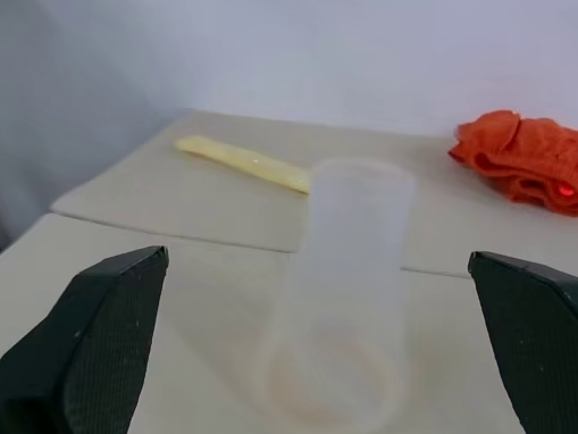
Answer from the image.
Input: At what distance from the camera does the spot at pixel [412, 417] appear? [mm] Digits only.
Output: 225
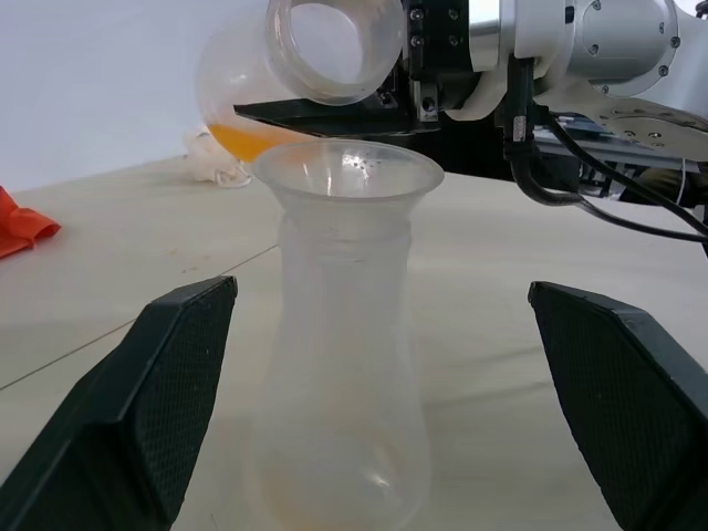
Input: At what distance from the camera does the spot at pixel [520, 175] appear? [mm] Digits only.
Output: 208
